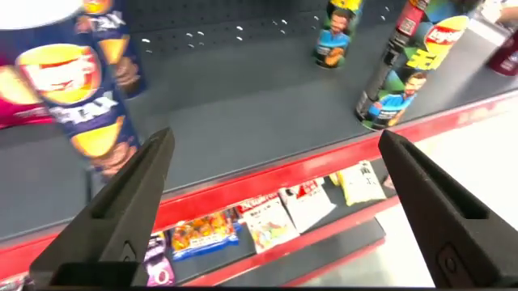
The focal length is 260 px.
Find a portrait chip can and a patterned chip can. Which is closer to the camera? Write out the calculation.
Portrait chip can: at (434, 19), depth ≈ 28.9 cm
Patterned chip can: at (333, 60), depth ≈ 48.9 cm
Compare the depths: 28.9 < 48.9
Closer to the camera: portrait chip can
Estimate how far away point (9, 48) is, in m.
0.175
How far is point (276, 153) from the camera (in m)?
0.362
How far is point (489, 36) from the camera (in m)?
0.636
